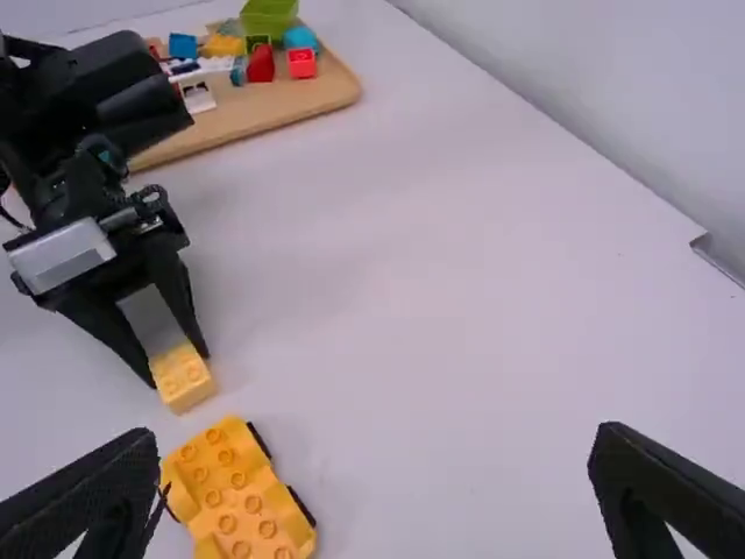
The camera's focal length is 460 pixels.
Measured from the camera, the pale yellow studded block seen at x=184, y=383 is 29.3 centimeters away.
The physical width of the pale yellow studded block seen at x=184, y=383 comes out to 3.3 centimeters.
